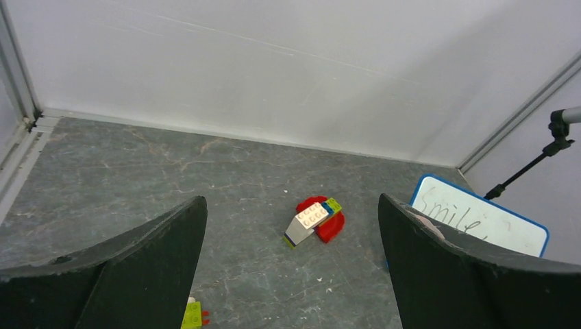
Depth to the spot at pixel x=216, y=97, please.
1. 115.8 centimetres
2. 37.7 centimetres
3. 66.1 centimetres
3

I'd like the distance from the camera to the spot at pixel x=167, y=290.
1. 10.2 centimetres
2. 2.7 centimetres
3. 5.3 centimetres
1

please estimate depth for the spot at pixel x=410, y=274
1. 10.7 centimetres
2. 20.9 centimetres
1

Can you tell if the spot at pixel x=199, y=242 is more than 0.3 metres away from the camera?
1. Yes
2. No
2

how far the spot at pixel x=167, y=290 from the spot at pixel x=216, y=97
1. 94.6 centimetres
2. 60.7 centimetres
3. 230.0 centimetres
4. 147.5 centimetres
2

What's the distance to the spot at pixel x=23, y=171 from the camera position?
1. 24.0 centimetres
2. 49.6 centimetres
2

